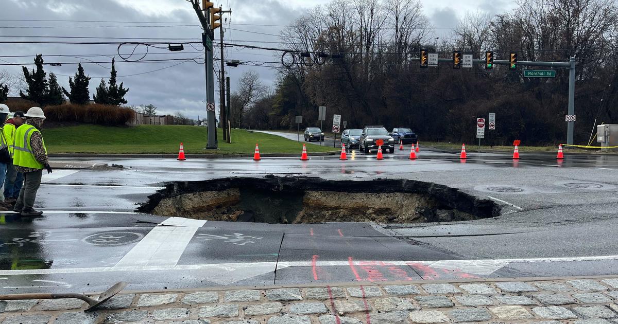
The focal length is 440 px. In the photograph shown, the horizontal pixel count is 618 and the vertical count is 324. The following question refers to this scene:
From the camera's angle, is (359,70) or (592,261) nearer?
(592,261)

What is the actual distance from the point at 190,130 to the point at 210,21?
31691mm

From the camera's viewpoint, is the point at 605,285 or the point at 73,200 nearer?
the point at 605,285

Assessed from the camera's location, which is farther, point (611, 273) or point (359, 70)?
point (359, 70)

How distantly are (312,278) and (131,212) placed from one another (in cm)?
459

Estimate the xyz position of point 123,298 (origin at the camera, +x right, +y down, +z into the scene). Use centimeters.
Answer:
(-159, 116, 377)

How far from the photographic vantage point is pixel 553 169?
15000 millimetres

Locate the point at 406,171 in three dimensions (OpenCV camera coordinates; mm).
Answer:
(3212, 314, 14523)

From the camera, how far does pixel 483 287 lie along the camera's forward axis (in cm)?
408

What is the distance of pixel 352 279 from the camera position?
4.30m

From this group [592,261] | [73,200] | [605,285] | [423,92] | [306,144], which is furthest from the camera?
[423,92]

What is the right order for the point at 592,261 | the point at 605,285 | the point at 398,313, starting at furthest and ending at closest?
the point at 592,261, the point at 605,285, the point at 398,313

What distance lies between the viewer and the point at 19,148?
7094 millimetres

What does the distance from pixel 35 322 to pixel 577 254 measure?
18.6 ft

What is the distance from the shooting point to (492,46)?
4781 cm

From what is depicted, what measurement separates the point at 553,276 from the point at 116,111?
148 feet

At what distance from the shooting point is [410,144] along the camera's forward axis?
147 ft

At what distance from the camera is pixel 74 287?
4.09 metres

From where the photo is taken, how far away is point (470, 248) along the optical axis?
5.55 metres

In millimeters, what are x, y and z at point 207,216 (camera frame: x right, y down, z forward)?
(-2437, 1308, 10625)

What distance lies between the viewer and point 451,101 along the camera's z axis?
168 ft

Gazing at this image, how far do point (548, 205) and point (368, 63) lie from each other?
2009 inches

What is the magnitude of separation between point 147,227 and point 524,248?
520 centimetres
